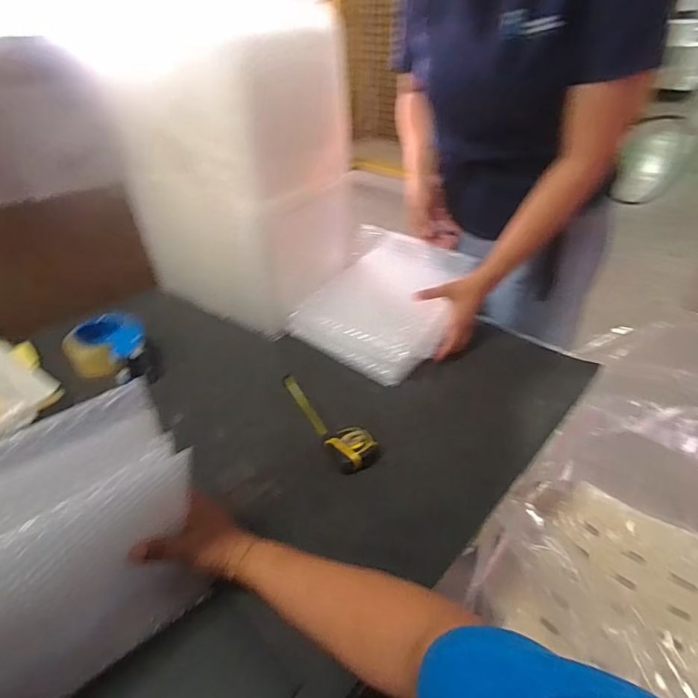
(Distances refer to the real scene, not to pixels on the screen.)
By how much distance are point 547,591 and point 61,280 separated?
3.427ft

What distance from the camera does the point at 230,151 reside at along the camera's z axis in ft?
2.18

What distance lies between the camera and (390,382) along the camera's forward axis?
0.71 m

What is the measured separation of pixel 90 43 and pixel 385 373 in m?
1.53

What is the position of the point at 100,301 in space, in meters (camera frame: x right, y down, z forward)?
(-0.533, -0.102, 0.966)

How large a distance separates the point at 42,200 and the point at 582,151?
910 millimetres

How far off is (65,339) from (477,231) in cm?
72.2

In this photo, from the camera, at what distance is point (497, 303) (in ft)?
2.88

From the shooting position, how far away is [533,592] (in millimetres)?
690

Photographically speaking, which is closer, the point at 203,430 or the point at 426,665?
the point at 426,665

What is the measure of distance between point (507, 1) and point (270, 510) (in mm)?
705

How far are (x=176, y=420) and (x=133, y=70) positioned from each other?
149.3cm

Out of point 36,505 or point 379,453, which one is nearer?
point 36,505

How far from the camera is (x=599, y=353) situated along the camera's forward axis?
2.615ft

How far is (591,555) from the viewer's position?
30.65 inches

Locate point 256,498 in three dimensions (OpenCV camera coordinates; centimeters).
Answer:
(-11.1, 18.0, 54.3)

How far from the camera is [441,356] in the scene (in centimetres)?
74.4

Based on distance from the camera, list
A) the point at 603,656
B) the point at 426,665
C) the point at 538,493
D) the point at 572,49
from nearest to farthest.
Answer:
the point at 426,665
the point at 572,49
the point at 603,656
the point at 538,493

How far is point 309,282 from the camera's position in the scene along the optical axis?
2.815 ft

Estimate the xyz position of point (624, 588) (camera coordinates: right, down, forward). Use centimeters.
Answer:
(44.8, 39.0, 73.2)

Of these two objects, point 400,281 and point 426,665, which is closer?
point 426,665

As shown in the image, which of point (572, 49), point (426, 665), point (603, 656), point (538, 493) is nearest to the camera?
point (426, 665)

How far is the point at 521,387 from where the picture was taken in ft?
2.34
